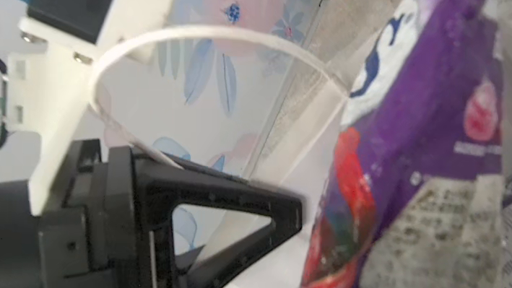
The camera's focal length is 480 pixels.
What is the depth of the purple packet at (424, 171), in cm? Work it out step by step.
Physical size ≈ 3.4 cm
Endpoints: (333, 159), (503, 183)
Size in pixels = √((503 − 333)² + (183 − 159)²) = 172 px
Depth = focal length × physical size / size in pixels = 480 × 3.4 / 172 = 9.5 cm
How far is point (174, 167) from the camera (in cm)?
20.6
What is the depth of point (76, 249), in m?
0.153
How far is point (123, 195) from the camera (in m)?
0.166
